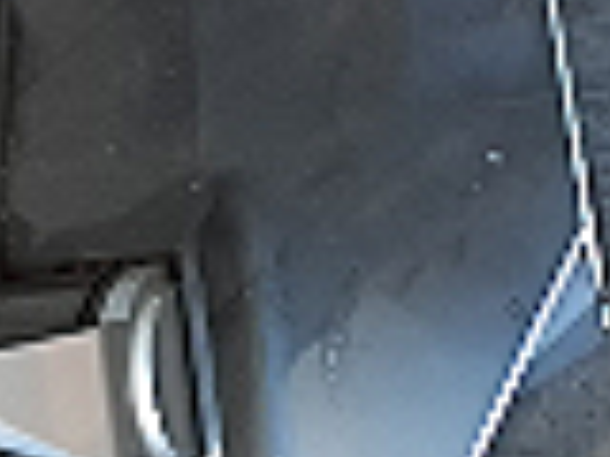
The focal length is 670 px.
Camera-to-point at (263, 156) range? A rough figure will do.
43 cm
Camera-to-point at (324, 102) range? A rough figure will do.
43 cm
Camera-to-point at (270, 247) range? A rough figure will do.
43 cm
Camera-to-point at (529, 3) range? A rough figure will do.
40 cm
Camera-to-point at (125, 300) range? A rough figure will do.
36 cm
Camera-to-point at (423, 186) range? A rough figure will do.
40 cm
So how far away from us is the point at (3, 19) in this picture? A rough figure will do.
55 cm
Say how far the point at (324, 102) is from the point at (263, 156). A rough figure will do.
5 cm
